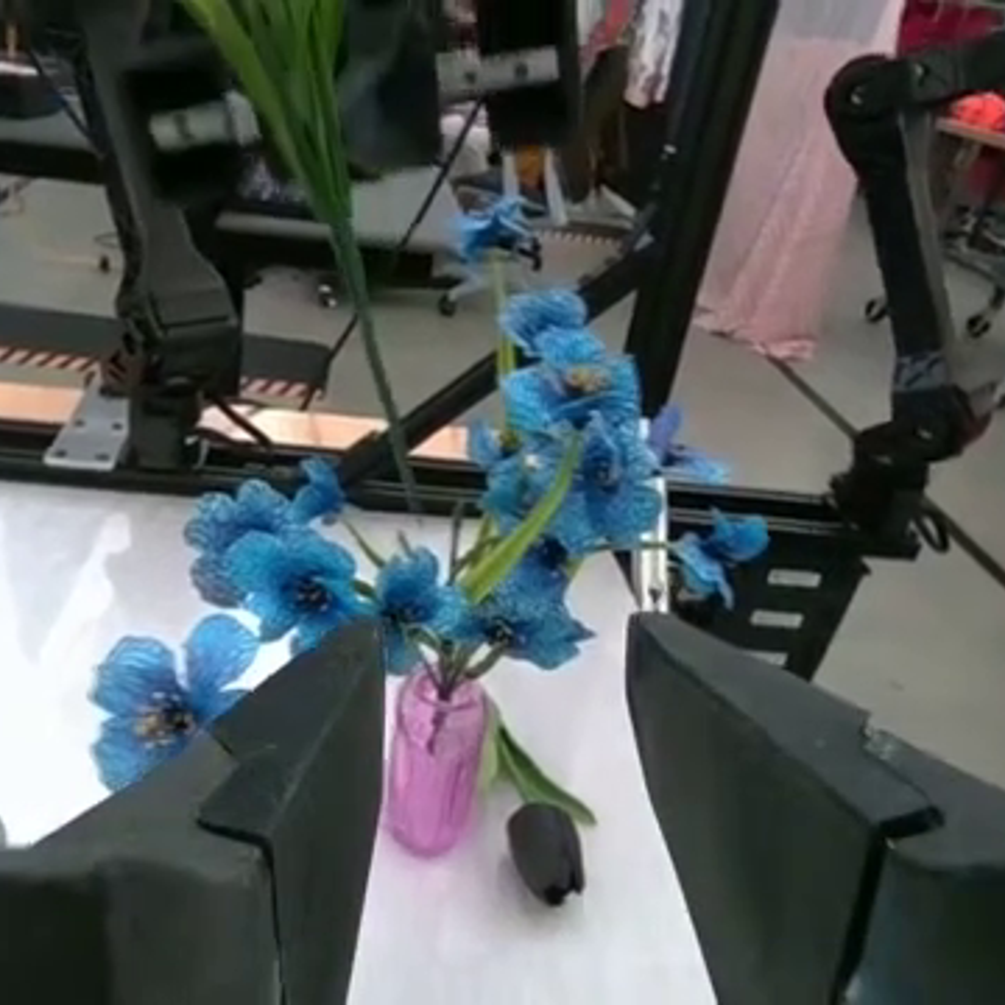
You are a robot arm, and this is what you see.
Scanning sideways across the image, starting from which edge, left or right, would the bloom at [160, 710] turn up later?
Answer: Right
Which side of the bloom would I tap, left or right as seen in the image, to move it farther from the pink vase?
Answer: Right
Adding atmospheric haze in post, where far objects fade toward gray, which of the pink vase or the bloom would keep more of its original color?
Answer: The bloom
If the bloom and the pink vase were towed in a line straight toward the camera, would the pink vase be in front?
Answer: No
